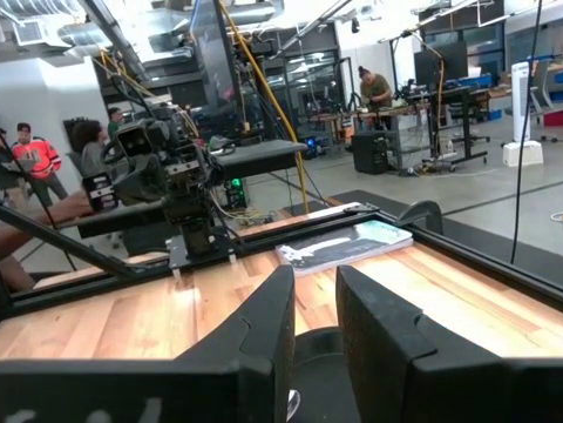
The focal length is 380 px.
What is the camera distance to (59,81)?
14.724 feet

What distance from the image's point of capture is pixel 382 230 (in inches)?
27.93

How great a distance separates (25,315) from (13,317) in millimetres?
23

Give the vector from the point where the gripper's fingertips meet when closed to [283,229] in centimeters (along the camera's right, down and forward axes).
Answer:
(-0.7, 1.9, 70.2)

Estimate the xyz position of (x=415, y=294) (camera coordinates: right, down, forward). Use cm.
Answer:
(17.5, 10.8, 49.4)

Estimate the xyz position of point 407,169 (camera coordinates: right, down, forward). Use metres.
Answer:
(1.572, -0.519, 4.747)

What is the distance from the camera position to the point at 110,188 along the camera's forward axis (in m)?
0.582

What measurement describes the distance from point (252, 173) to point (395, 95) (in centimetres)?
450.0

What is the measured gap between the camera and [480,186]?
3.753 metres

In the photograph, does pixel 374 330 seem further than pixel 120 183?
No

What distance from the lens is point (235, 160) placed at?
1.171 metres

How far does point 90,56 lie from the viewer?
455.5cm

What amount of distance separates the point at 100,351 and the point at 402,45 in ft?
18.487

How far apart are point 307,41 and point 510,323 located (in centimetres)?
536.6

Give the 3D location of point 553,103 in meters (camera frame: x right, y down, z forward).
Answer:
(3.622, -1.431, 5.028)

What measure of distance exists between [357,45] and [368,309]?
577.6cm

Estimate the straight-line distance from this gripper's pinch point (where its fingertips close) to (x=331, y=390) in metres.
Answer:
0.290

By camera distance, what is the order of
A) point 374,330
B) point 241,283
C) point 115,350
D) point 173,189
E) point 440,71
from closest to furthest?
point 374,330, point 115,350, point 241,283, point 173,189, point 440,71

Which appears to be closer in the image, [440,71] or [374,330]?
[374,330]

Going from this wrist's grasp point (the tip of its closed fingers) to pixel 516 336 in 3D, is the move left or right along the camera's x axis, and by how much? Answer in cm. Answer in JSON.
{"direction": "right", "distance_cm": 22.8}

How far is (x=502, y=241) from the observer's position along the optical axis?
2.475 metres

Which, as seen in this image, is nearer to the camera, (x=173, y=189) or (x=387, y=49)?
(x=173, y=189)

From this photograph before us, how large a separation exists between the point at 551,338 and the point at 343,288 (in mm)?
389

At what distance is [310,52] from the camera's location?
17.121ft

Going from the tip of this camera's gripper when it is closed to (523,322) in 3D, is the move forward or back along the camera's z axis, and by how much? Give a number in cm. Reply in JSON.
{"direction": "forward", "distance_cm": 29.1}

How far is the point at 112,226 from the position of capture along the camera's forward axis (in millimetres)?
1100

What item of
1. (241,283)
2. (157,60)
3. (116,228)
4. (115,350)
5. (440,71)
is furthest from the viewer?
(157,60)
